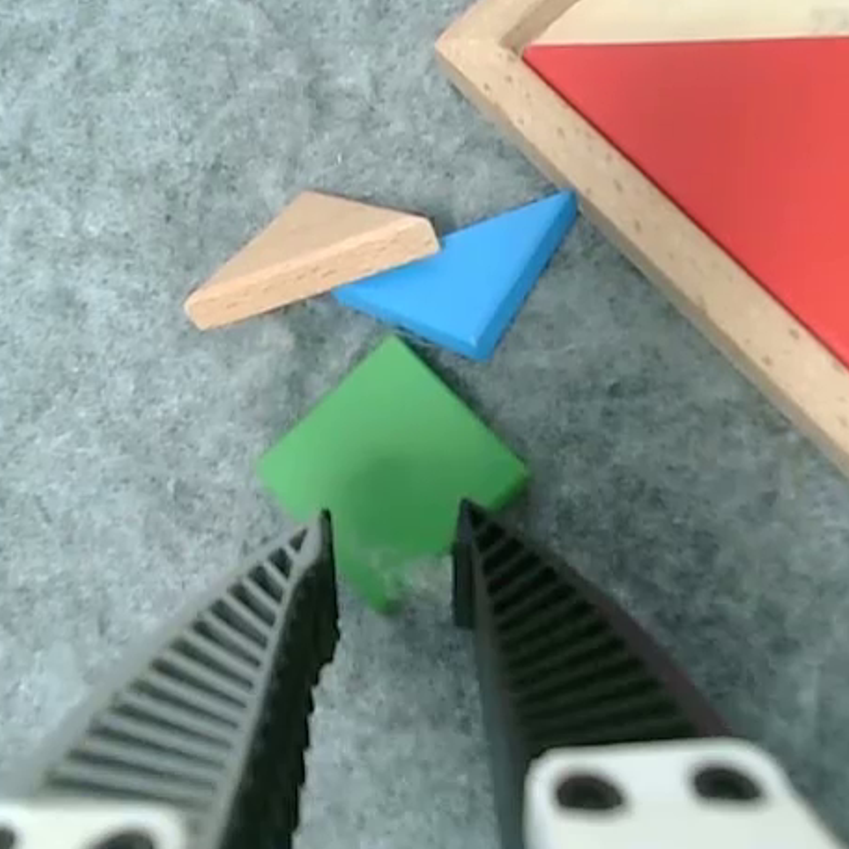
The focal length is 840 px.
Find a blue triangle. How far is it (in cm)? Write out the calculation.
Pixel: (467, 281)
Edges: (447, 234), (500, 341)
Apparent size = √((500 - 447)² + (341 - 234)²) = 119 px
True size ≈ 2.0 cm
Depth = focal length · true size / apparent size = 840 · 2.0 / 119 = 14.1 cm
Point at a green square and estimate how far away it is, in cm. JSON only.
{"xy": [392, 463], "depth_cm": 13.5}
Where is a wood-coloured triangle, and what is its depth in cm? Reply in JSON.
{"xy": [313, 255], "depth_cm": 13.6}
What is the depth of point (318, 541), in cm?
11.5
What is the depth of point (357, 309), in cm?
14.6
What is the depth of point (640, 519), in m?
0.134
